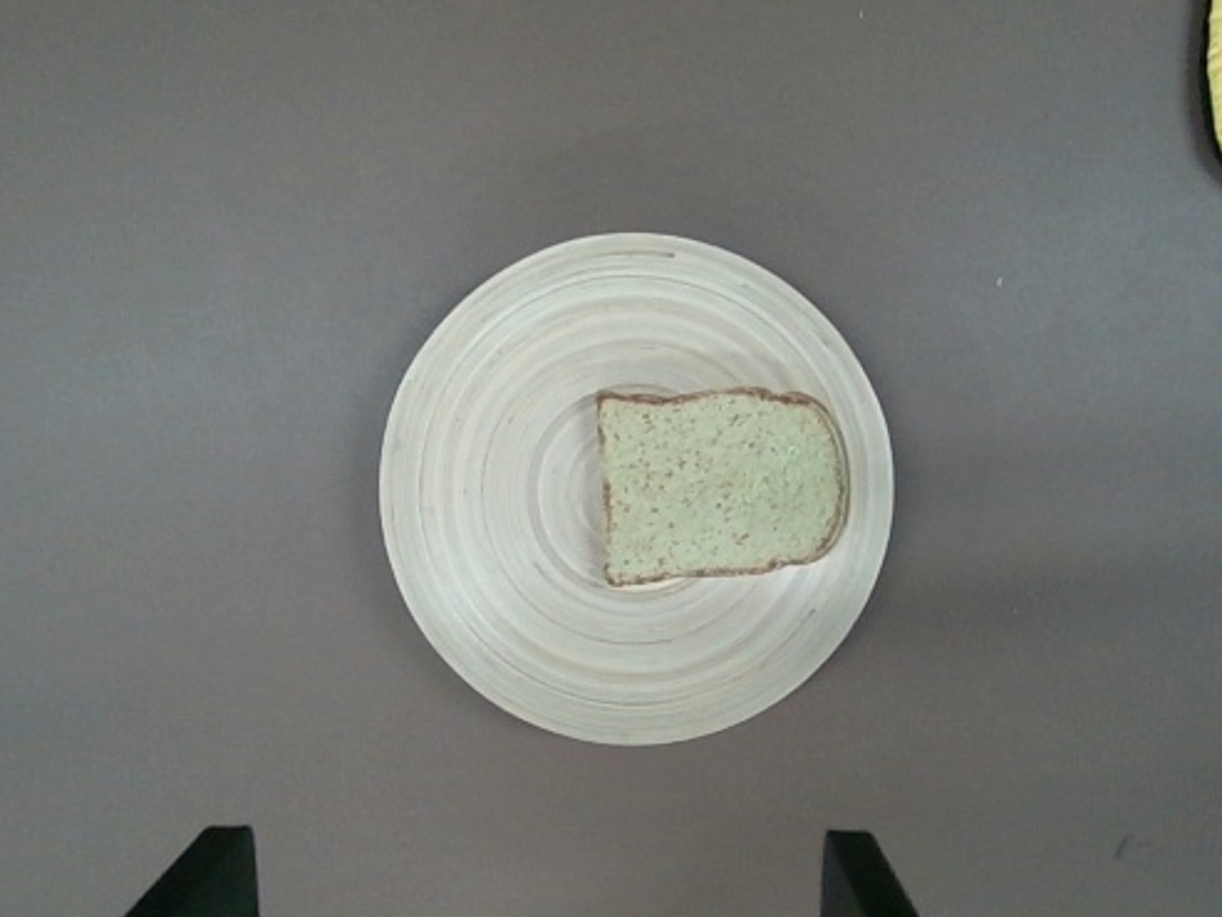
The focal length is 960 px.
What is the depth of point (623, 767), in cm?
62.7
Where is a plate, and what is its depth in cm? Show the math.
Pixel: (489, 487)
Opposite edges: (456, 309), (815, 669)
Apparent size = sqrt((815 - 456)**2 + (669 - 309)**2) = 508 px
Actual size ~ 30.4 cm
Depth = focal length * actual size / apparent size = 960 * 30.4 / 508 = 57.4 cm
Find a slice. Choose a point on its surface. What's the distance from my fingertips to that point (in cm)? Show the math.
Where the fingertips would meet: at (539, 886), depth ~ 16.4 cm
Slice: at (722, 477), depth ~ 56.9 cm
Ahead = object depth - fingertip depth = 56.9 - 16.4 = 40.5 cm
Right of the fingertips ~ 8.3 cm
Down from the fingertips ~ -9.0 cm
Straight-line distance = sqrt(ahead**2 + right**2 + down**2) = sqrt(40.5**2 + 8.3**2 + (-9.0)**2) = 42.3 cm
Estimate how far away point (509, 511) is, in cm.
59.2
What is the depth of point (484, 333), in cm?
56.8
